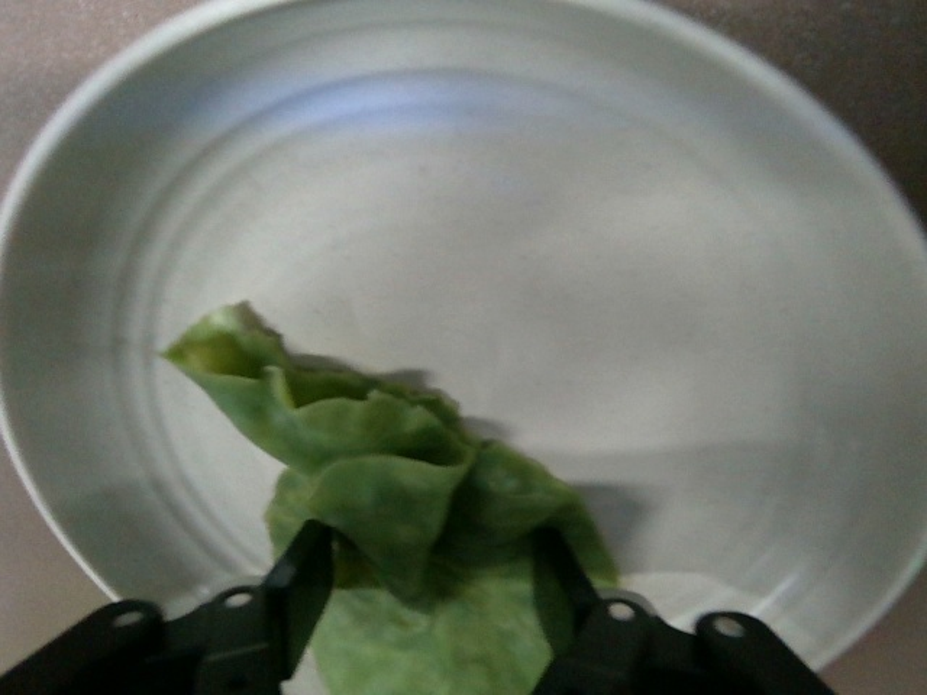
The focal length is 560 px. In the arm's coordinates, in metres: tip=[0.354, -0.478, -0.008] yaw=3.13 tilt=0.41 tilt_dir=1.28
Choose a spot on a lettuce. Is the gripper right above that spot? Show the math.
Lettuce: pixel (393, 479)
Spot straight below the gripper: (432, 565)
Gap right in the picture ≈ -0.001 m
Gap up in the picture ≈ 0.056 m
Picture right, in the arm's axes = (cos(yaw), sin(yaw)) = (cos(3.13), sin(3.13)) = (-1.000, 0.012)
Picture up, in the arm's axes = (-sin(yaw), cos(yaw)) = (-0.012, -1.000)
Move = gap right × picture right + gap up × picture up = -0.001 × (-1.000, 0.012) + 0.056 × (-0.012, -1.000) = (0.000, -0.056) m
New position = tip + move = (0.354, -0.478) + (0.000, -0.056) = (0.354, -0.534) m
Distance to move = √(0.000² + (-0.056)²) = 0.056 m
Lined up (within 0.02 m)? 0.056 ≥ 0.02, so no
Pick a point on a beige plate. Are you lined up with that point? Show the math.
Beige plate: pixel (580, 217)
Spot straight below the gripper: (432, 565)
Gap right in the picture ≈ 0.034 m
Gap up in the picture ≈ 0.104 m
Picture right, in the arm's axes = (cos(yaw), sin(yaw)) = (cos(3.13), sin(3.13)) = (-1.000, 0.012)
Picture up, in the arm's axes = (-sin(yaw), cos(yaw)) = (-0.012, -1.000)
Move = gap right × picture right + gap up × picture up = 0.034 × (-1.000, 0.012) + 0.104 × (-0.012, -1.000) = (-0.035, -0.104) m
New position = tip + move = (0.354, -0.478) + (-0.035, -0.104) = (0.319, -0.582) m
Distance to move = √((-0.035)² + (-0.104)²) = 0.110 m
Lined up (within 0.02 m)? 0.110 ≥ 0.02, so no
